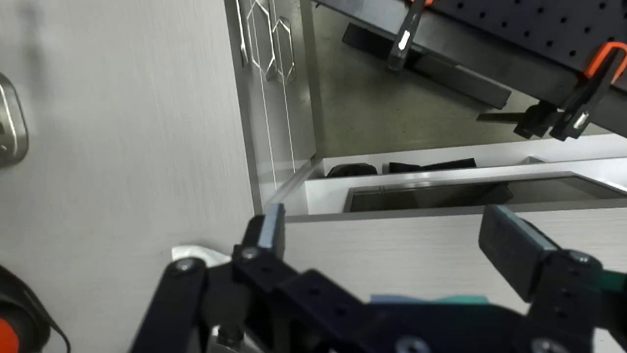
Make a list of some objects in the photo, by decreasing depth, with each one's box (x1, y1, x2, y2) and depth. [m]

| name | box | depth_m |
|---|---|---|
| black object | [326, 163, 378, 178] | 1.396 |
| black object | [389, 158, 477, 174] | 1.387 |
| black object | [342, 24, 511, 109] | 1.321 |
| silver metal object | [273, 17, 295, 86] | 1.076 |
| black object | [0, 266, 71, 353] | 0.716 |
| black and orange clamp | [387, 0, 434, 71] | 0.411 |
| black and orange clamp | [550, 42, 627, 141] | 0.376 |

